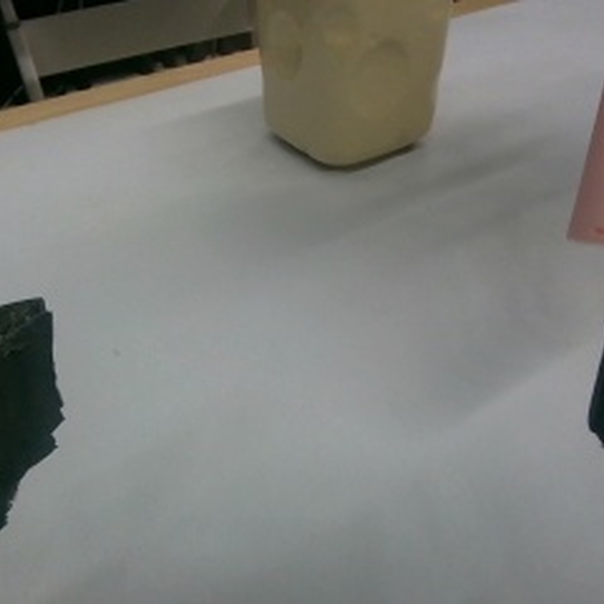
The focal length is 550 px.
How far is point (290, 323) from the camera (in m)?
0.221
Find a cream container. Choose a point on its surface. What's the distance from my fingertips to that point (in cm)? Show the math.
Where the fingertips would meet: at (318, 338), depth ≈ 11.4 cm
Cream container: at (356, 76), depth ≈ 27.0 cm
Ahead = object depth - fingertip depth = 27.0 - 11.4 = 15.6 cm
Right of the fingertips ≈ 3.2 cm
Down from the fingertips ≈ -12.0 cm
Total distance = √(ahead² + right² + down²) = √(15.6² + 3.2² + (-12.0)²) = 19.9 cm
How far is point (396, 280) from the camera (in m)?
0.238
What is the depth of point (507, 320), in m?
0.216
